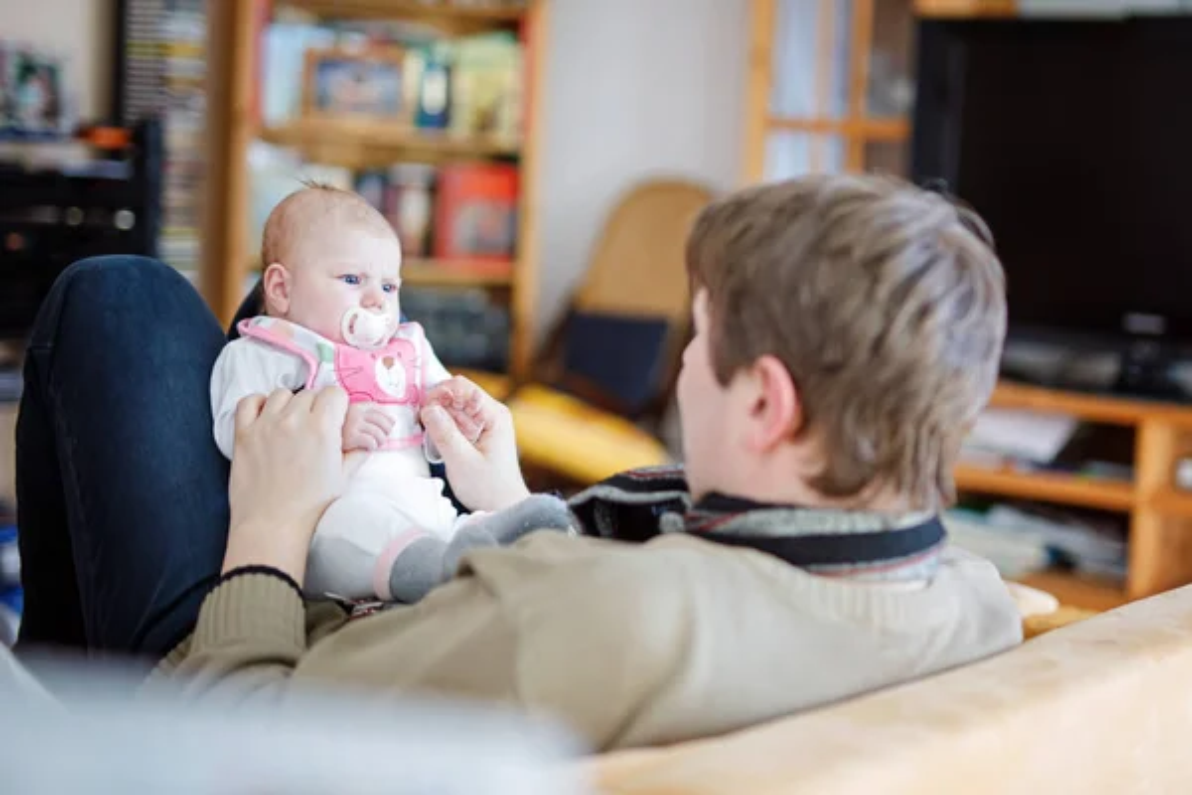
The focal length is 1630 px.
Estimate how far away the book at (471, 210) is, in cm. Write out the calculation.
Endpoints: (474, 162), (474, 259)
True size ~ 29.0 cm
Apparent size = 259 - 162 = 97 px
Distance = focal length * true size / apparent size = 1630 * 29.0 / 97 = 487.3 cm
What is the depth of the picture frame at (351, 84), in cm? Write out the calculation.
Endpoints: (301, 88), (415, 88)
True size ~ 32.5 cm
Apparent size = 415 - 301 = 114 px
Distance = focal length * true size / apparent size = 1630 * 32.5 / 114 = 464.7 cm
